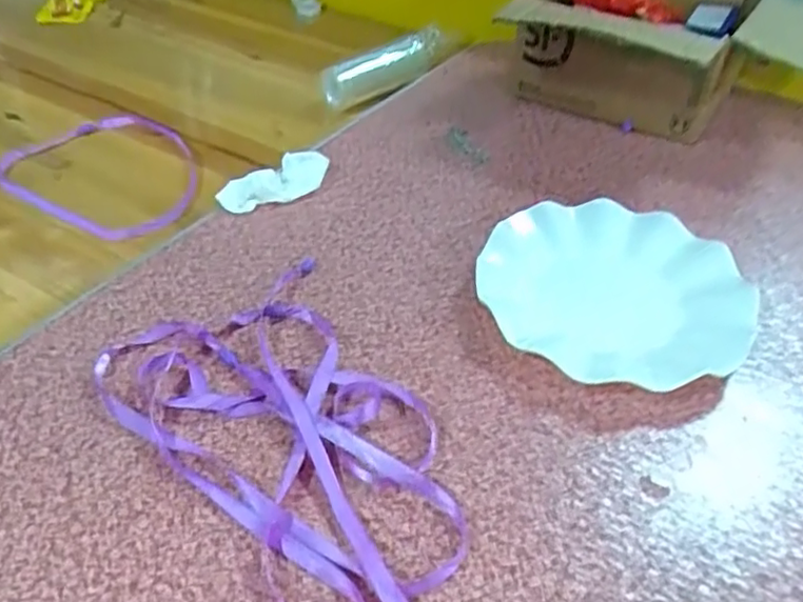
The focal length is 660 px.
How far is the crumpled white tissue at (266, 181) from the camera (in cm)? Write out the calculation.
Opposite edges: (224, 209), (328, 158)
Actual size ≈ 10.2 cm
Size in pixels = √((328 − 224)² + (209 − 158)²) = 116 px
Distance = focal length × actual size ÷ size in pixels = 660 × 10.2 ÷ 116 = 58.0 cm
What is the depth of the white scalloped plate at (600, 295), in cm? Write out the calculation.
Opposite edges: (475, 277), (758, 310)
Actual size ≈ 20.2 cm
Size in pixels = √((758 − 475)² + (310 − 277)²) = 285 px
Distance = focal length × actual size ÷ size in pixels = 660 × 20.2 ÷ 285 = 46.8 cm
